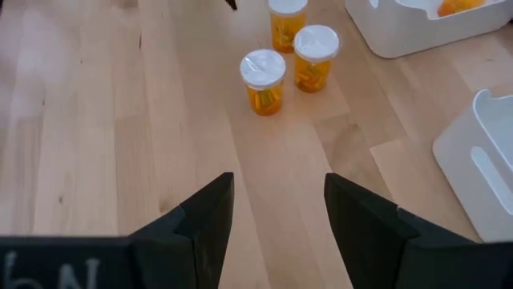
> Please give the horizontal and the vertical move that line up the jaws with the small bottle at column 262, row 64. I need it in cm. Leave out the unit. Positive means right and up.
(-0.6, 3.9)
> If I wanted my jaws lined up with the white plastic bin at column 473, row 147, how far would I slide sideways? I need it in cm. Leave out the unit. Count right as positive.
17.1
> How far in front of the end effector tip, along its axis, is the small bottle at column 262, row 64? I need it in cm. Leave out the unit.
17.1
